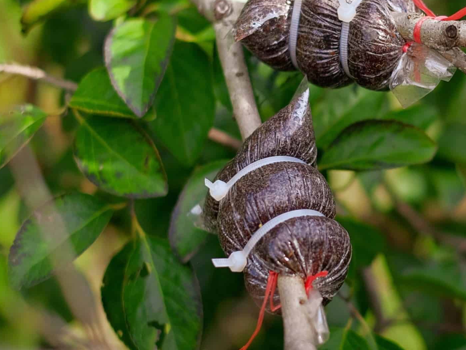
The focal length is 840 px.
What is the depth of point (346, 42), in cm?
46.1
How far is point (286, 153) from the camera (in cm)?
44.8
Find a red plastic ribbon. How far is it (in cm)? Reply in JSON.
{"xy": [431, 16], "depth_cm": 46.0}
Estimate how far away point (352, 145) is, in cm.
52.0
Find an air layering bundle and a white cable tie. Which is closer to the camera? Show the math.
Air layering bundle: at (339, 32), depth ≈ 46.3 cm
White cable tie: at (256, 237), depth ≈ 41.8 cm
Compare the depths: 41.8 < 46.3
Closer: white cable tie
